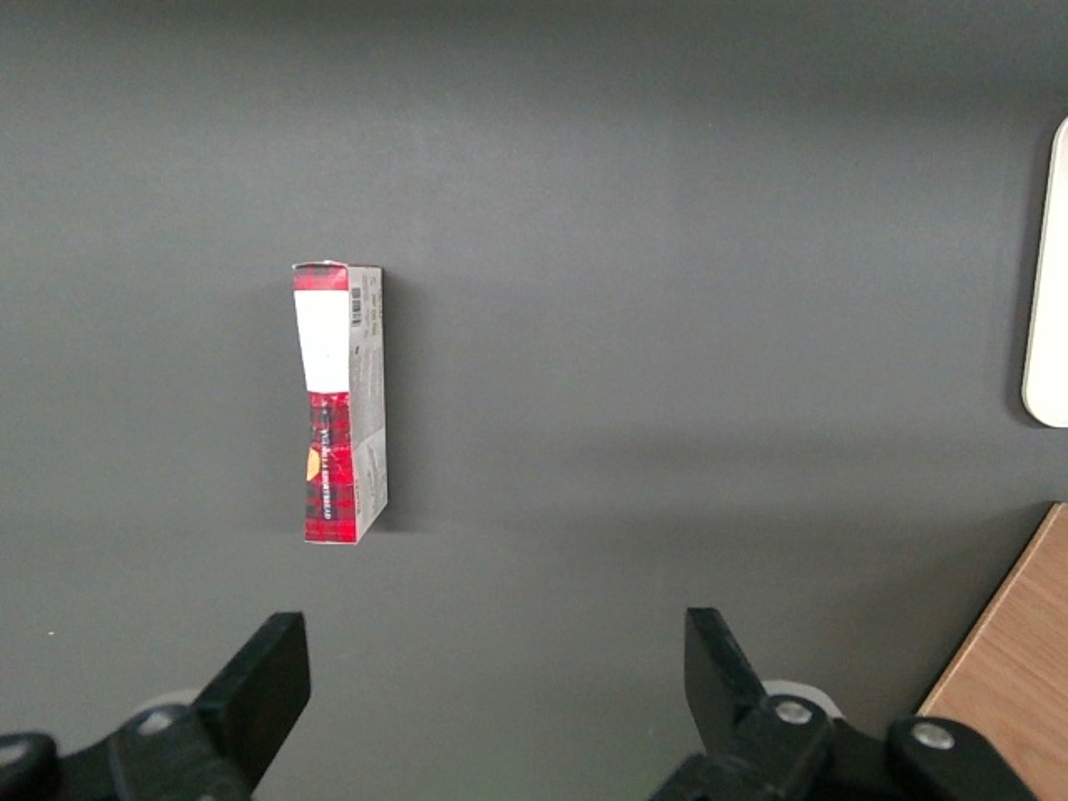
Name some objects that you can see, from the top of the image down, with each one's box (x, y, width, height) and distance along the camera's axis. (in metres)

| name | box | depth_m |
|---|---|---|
| red and white box | [294, 262, 93, 282] | 0.436 |
| wooden board | [919, 504, 149, 297] | 0.526 |

